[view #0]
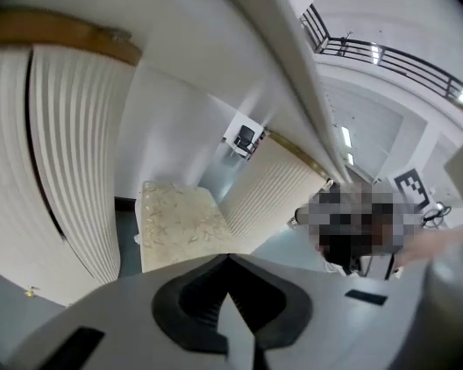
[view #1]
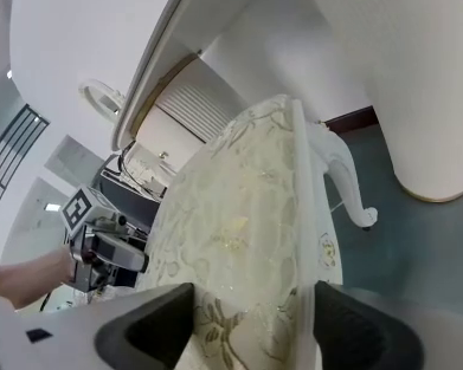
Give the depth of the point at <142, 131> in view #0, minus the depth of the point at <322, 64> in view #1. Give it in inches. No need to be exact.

-6 in

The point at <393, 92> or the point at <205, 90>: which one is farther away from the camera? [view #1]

the point at <205, 90>

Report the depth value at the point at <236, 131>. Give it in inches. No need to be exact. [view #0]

about 138 in

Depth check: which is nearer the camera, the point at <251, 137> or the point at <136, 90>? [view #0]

the point at <136, 90>

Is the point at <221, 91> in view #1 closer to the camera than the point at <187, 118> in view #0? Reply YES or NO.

NO

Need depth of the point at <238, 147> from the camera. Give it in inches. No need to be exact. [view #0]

about 138 in

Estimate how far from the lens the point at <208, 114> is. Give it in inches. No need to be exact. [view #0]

about 21 in

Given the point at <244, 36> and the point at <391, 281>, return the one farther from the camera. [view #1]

the point at <244, 36>

